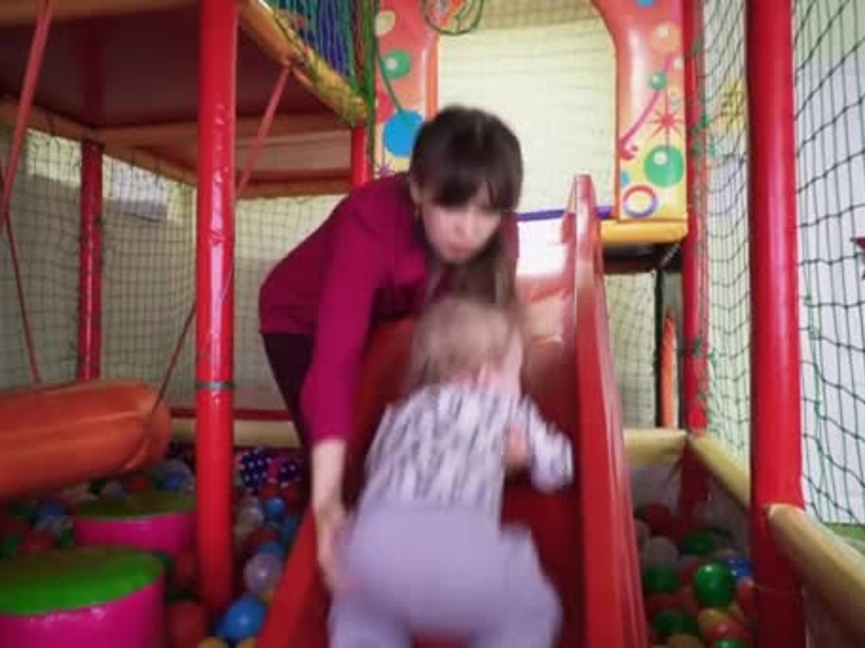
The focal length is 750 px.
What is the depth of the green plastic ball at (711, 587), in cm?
144.5
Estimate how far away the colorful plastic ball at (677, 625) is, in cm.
138.7
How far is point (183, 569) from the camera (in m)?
1.577
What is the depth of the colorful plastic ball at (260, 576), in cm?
152.7
